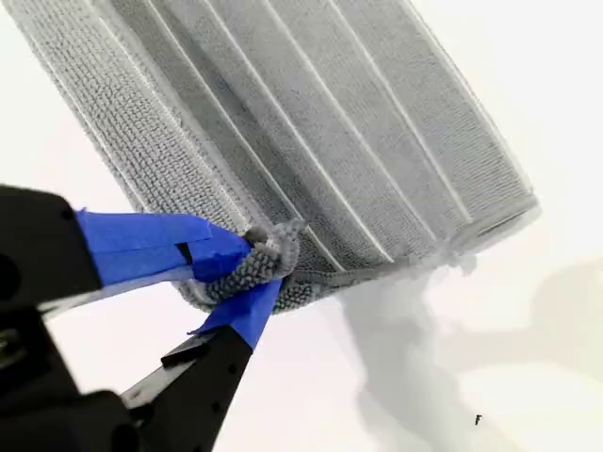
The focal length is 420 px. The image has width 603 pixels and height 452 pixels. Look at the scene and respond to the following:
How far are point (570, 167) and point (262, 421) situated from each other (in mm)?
185

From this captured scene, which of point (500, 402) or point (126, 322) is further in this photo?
point (126, 322)

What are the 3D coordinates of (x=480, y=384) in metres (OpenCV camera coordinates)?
(0.076, 0.068, 0.184)

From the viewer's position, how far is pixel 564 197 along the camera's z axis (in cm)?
17.7

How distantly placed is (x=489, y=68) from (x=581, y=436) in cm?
15.3

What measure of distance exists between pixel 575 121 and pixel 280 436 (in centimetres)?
19.6

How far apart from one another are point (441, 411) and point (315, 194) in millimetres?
111

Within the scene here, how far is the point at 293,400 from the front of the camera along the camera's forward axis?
0.213m

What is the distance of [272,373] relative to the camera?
215 mm

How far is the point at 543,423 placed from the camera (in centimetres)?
17.2

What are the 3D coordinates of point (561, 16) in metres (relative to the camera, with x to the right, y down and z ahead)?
(0.100, -0.081, 0.165)

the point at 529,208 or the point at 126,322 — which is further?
the point at 126,322

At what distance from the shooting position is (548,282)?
186mm

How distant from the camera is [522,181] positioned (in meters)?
0.180

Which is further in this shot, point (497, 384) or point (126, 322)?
point (126, 322)

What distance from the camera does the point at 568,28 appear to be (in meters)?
0.165

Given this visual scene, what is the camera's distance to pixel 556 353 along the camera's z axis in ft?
0.574

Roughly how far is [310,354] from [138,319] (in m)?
0.110

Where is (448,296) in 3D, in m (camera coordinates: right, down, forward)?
(0.065, 0.032, 0.193)

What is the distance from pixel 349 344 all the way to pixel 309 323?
0.070ft

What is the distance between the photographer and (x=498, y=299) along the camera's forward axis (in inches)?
7.37
